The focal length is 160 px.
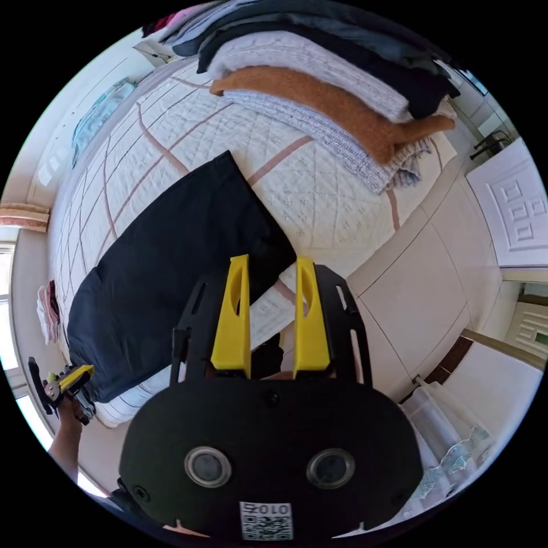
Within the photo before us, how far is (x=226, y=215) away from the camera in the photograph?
0.17m

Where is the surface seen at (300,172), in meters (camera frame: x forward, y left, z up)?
(0.159, -0.029, 0.123)

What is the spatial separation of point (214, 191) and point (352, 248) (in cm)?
18.3

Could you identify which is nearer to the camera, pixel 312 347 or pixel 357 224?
pixel 312 347

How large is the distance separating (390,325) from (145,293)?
88.3cm

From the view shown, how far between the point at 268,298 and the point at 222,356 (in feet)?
0.42

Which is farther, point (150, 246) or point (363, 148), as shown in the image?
point (150, 246)

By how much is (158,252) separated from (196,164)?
0.14 meters

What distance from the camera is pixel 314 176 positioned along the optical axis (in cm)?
15.7

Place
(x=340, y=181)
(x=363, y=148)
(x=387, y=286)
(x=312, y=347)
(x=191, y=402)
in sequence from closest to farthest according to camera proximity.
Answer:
(x=191, y=402), (x=312, y=347), (x=363, y=148), (x=340, y=181), (x=387, y=286)

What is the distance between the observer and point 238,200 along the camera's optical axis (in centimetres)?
16.8

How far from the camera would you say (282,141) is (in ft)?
0.53

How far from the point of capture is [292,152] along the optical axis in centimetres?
15.9

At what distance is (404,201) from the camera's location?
0.17 meters

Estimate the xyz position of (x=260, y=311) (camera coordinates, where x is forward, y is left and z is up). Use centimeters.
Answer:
(19.5, 1.9, -4.1)

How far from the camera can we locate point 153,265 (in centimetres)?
18.9

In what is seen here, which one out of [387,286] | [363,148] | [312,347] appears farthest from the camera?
[387,286]

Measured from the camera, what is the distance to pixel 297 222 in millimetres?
166

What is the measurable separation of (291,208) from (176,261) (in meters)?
0.16

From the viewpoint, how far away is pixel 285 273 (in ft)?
0.58

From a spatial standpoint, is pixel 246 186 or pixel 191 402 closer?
pixel 191 402

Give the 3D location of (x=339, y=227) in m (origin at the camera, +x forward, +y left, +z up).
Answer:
(0.167, -0.073, 0.058)

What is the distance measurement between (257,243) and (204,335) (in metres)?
0.12
